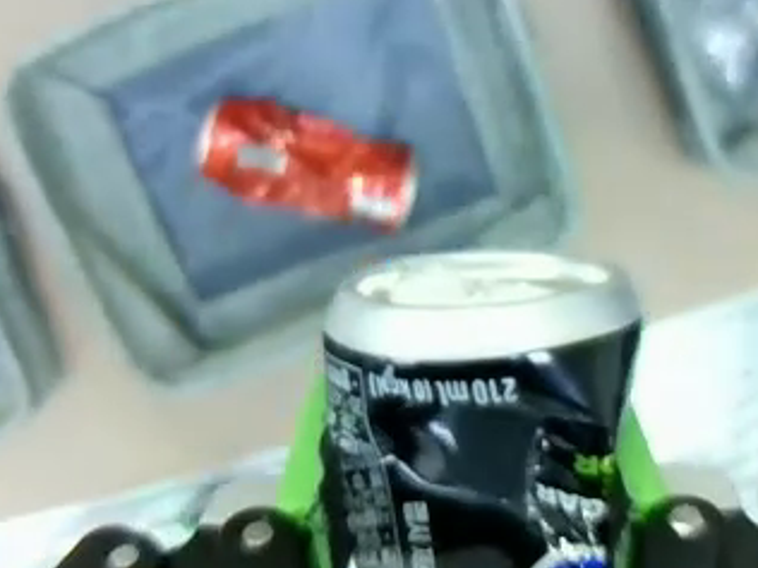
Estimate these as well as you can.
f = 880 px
Q1. Raising the minimum range of a depth filter until one of the crushed red can seen at 277,154 or the dark can seen at 480,367 is dropped, which goes first?
A1. The dark can.

Q2. Reading the image from its right edge, does the crushed red can seen at 277,154 come later than the dark can seen at 480,367?
A2. Yes.

Q3. Dragging both straight at the camera, does the crushed red can seen at 277,154 reach it after the dark can seen at 480,367?
A3. Yes.

Q4. Would shifting the crushed red can seen at 277,154 a little to the left in the picture bring it closer to the dark can seen at 480,367 there?
A4. No.

